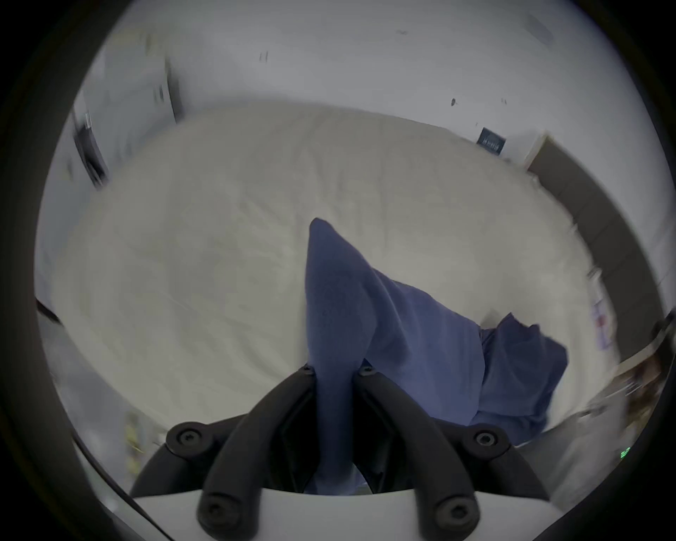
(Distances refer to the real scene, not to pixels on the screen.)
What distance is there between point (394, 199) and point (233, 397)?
1.292ft

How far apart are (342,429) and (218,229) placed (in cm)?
32.1

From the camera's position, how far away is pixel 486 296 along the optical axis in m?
0.259

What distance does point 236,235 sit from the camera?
28.0 centimetres

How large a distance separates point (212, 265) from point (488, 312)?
0.417 meters

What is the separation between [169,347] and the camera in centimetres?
18.6

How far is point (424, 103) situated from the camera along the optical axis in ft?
2.301

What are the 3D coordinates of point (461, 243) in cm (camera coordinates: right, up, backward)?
(21.8, 4.9, -31.0)

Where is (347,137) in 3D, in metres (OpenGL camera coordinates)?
(0.025, 0.381, -0.491)

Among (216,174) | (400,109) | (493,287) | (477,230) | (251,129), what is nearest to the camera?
(493,287)

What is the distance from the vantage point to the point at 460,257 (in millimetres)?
293

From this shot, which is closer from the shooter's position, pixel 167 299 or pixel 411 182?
pixel 167 299

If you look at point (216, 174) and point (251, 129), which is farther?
point (251, 129)

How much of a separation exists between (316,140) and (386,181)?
245mm

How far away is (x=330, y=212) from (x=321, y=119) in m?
0.534

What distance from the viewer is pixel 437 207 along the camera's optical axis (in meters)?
0.352

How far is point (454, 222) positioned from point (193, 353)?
1.532 ft

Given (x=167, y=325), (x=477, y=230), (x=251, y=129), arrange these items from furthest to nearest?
(x=251, y=129)
(x=477, y=230)
(x=167, y=325)

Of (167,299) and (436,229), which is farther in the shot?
(436,229)

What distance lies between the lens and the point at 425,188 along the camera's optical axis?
1.252 feet

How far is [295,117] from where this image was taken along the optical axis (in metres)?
0.592

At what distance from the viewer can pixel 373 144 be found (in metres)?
0.481

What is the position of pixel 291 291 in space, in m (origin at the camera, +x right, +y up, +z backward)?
(-0.059, -0.025, -0.243)
